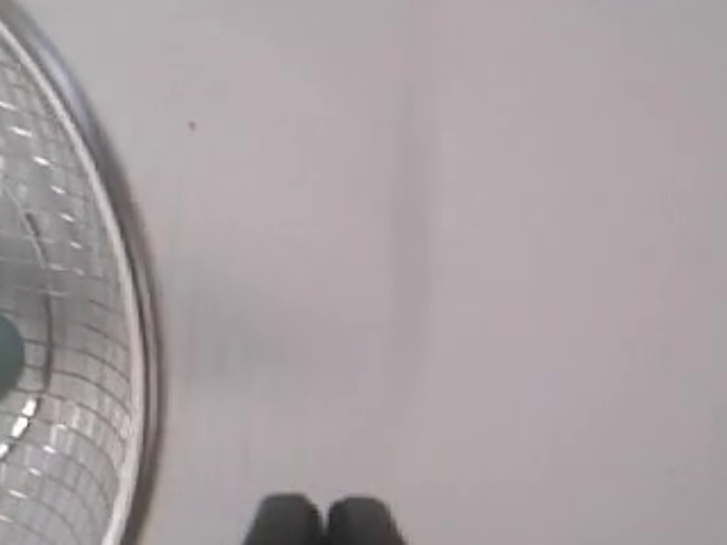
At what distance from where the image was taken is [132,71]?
0.831ft

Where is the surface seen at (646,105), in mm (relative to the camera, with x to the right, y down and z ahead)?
(58, -34, 236)

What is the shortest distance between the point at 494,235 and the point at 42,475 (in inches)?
4.85

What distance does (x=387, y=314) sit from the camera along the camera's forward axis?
9.86 inches

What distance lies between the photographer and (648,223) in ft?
0.784

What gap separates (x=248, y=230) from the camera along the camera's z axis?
25.3 cm

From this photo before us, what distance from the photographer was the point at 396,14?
0.795 ft

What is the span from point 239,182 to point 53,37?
54mm

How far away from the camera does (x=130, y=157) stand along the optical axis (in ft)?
0.840

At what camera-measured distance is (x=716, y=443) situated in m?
0.242

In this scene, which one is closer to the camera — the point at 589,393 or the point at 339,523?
the point at 339,523

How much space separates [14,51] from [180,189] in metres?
0.066

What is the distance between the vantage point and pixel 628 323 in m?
0.242

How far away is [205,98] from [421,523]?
108 millimetres

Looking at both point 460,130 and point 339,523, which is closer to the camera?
point 339,523

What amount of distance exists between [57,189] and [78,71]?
2.7 centimetres

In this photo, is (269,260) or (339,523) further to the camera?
(269,260)

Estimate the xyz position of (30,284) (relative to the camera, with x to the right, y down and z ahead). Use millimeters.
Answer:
(-79, 3, 261)

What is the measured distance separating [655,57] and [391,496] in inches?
4.36

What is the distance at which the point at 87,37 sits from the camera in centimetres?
25.4

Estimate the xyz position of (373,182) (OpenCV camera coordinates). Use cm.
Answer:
(0.2, -2.0, 24.7)
